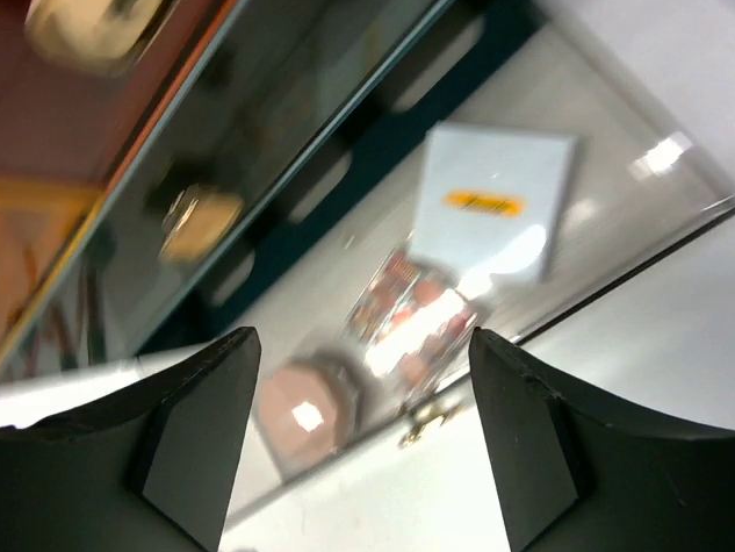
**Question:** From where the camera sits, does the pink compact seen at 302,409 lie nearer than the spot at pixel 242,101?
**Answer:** nope

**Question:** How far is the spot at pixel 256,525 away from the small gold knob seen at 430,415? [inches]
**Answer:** 7.4 in

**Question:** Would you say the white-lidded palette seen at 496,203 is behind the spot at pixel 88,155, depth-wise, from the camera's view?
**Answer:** yep

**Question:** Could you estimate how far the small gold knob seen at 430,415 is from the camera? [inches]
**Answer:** 11.1 in

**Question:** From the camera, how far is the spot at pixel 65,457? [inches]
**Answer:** 2.2 in

